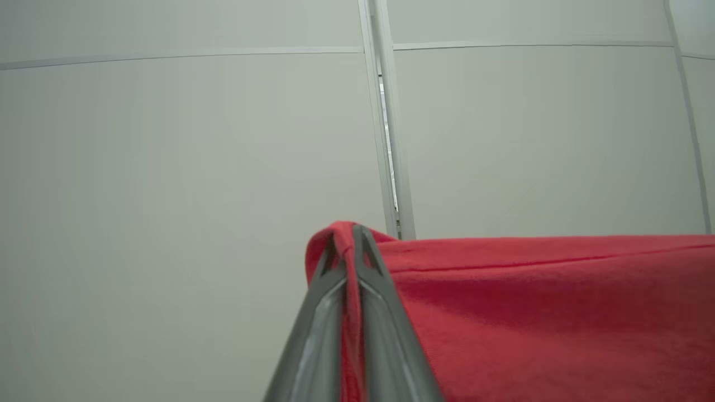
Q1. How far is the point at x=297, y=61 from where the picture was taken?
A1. 0.634 m

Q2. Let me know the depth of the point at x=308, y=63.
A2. 0.637 m

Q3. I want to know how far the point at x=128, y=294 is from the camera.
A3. 0.615 m

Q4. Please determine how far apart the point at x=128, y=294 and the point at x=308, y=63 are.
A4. 0.684 m

